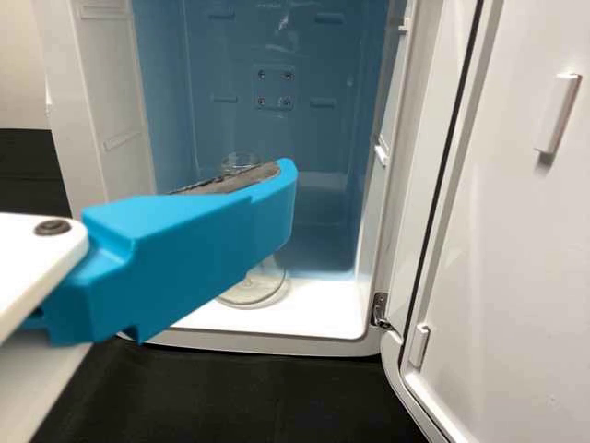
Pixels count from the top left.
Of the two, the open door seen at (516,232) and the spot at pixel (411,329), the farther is the spot at pixel (411,329).
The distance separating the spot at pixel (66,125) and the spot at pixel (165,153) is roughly 122 mm.
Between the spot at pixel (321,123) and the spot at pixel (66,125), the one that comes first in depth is the spot at pixel (66,125).
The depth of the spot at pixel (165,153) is 419 mm.
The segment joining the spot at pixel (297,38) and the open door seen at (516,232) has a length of 322 mm.
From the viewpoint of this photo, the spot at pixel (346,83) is 450 mm away.
